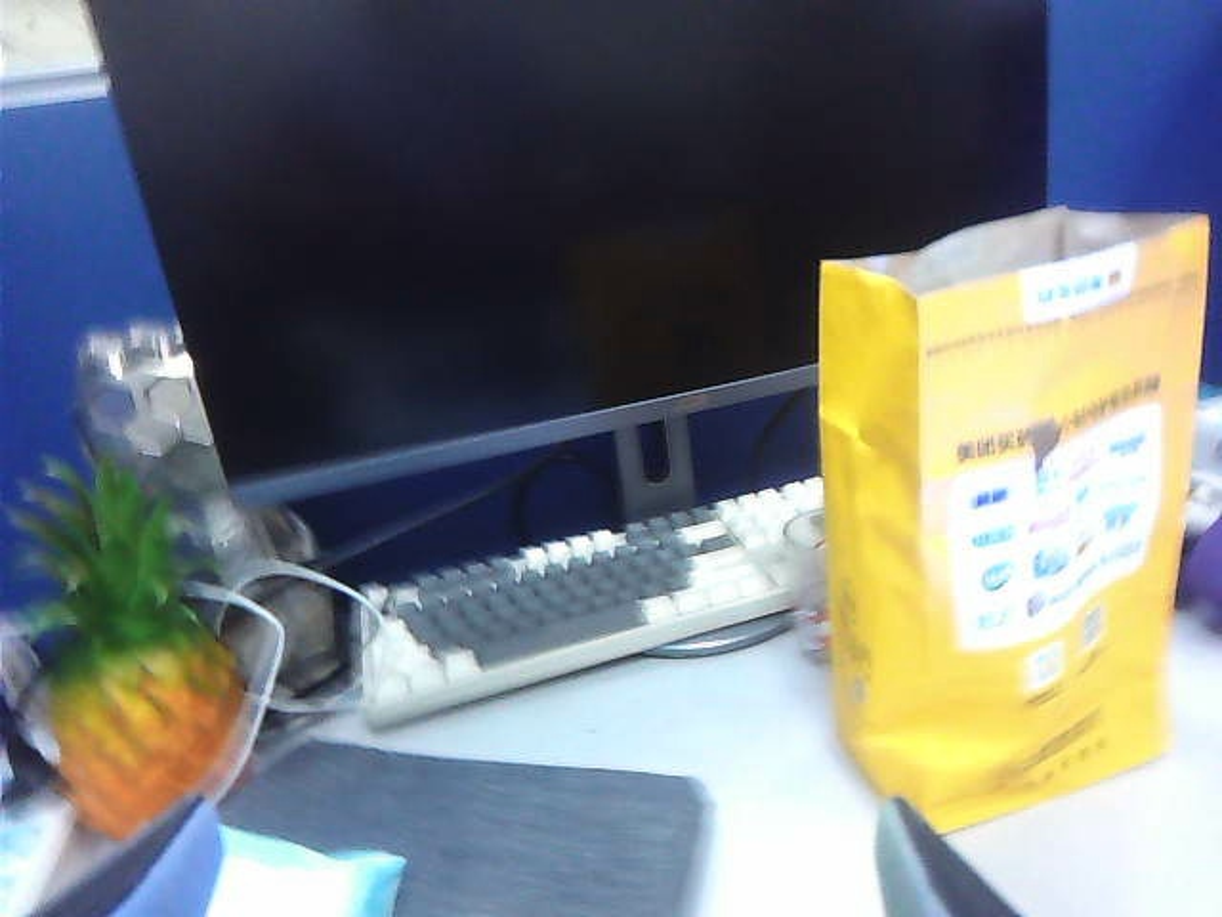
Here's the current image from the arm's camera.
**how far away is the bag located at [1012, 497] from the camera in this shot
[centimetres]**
36.9 cm

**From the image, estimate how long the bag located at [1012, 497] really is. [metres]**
0.298 m

